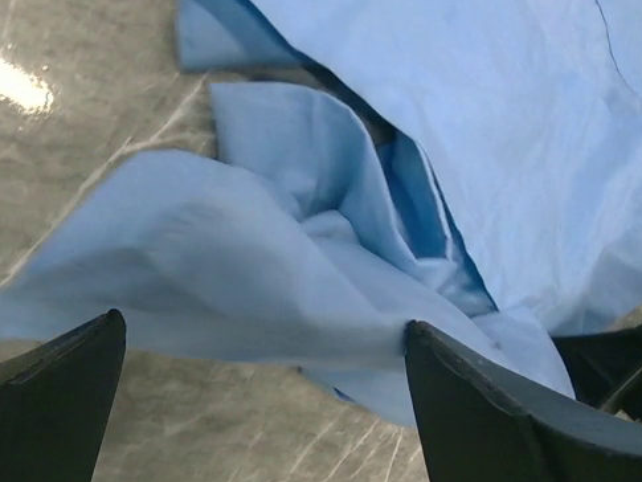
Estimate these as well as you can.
Which is closer to the camera if you compare the point at 313,96 and the point at 399,131? Reply in plain English.
=> The point at 313,96, by the look of it.
I need to know which is nearer the camera, the point at 467,208 or the point at 9,39. Reply in plain English.
=> The point at 9,39 is nearer the lens.
How far off is the point at 174,456 from whoever took this picture? (Unit: centimeters) Reply in plain English.
=> I'd estimate 26.9 centimeters.
